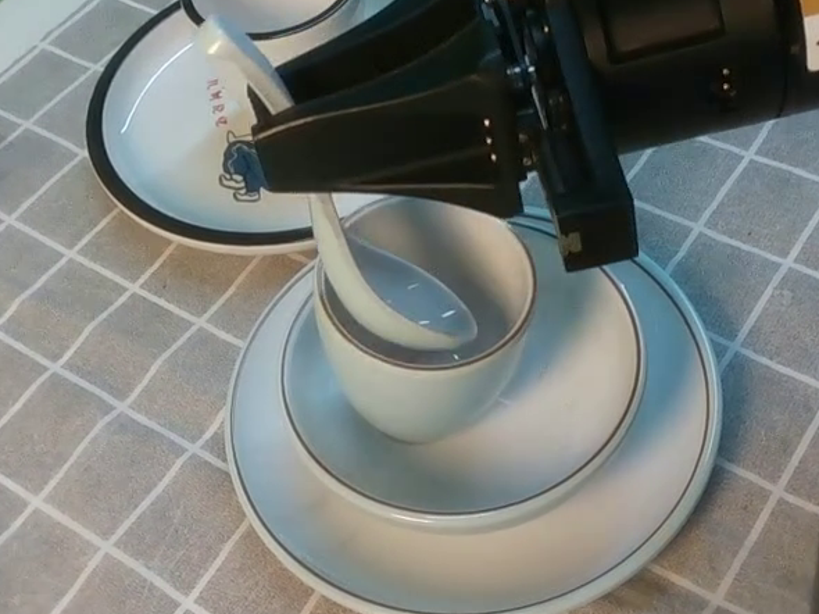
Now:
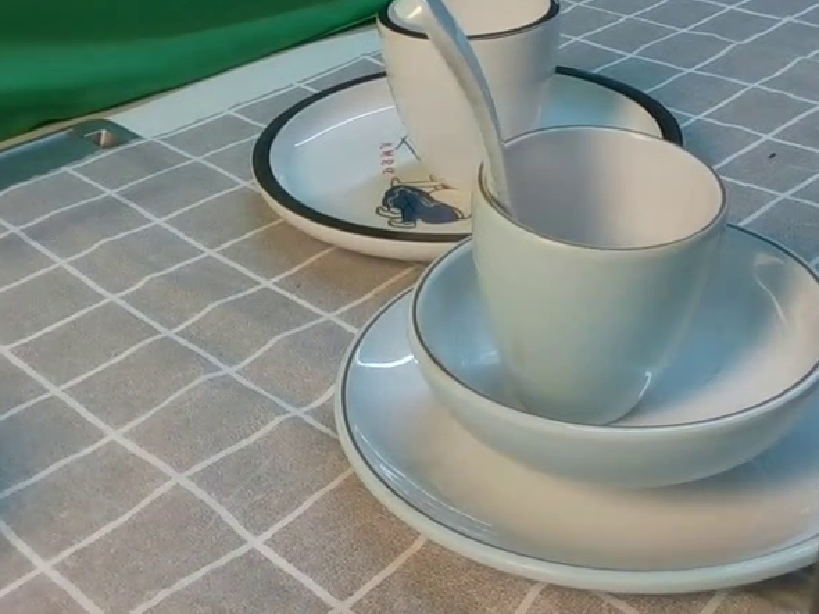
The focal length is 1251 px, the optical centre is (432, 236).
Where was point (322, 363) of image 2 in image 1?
[205, 386]
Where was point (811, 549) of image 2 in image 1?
[636, 563]
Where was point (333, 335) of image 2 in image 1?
[209, 347]
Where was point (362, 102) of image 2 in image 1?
[178, 37]
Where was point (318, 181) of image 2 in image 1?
[155, 153]
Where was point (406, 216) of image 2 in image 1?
[248, 184]
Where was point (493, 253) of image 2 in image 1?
[344, 368]
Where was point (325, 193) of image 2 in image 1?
[166, 169]
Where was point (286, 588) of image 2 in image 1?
out of view
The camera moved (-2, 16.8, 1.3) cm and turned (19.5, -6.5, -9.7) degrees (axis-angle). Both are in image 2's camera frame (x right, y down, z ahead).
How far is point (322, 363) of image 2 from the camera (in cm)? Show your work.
Same point in image 1: (205, 386)
Lens distortion: small
Corrected for the turn = (205, 386) rotated by (-19.5, 6.5, 9.7) degrees = (272, 813)
Parallax in y = 813 - 363 = 450 px
Pixels from centre = 813 - 236 = 577 px
Depth = (focal length * move down - pixels from centre * move ahead) / parallax = (1251 * 16.8 - 577 * 1.3) / 450 = (21016.8 - 750.1) / 450 = 20266.7 / 450 = 45.0 cm
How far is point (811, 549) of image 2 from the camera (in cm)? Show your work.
Same point in image 1: (636, 563)
Lens distortion: small
Corrected for the turn = (636, 563) rotated by (-19.5, 6.5, 9.7) degrees = (724, 1152)
Parallax in y = 1152 - 549 = 603 px
Pixels from centre = 1152 - 236 = 916 px
Depth = (focal length * move down - pixels from centre * move ahead) / parallax = (1251 * 16.8 - 916 * 1.3) / 603 = (21016.8 - 1190.8) / 603 = 19826 / 603 = 32.9 cm
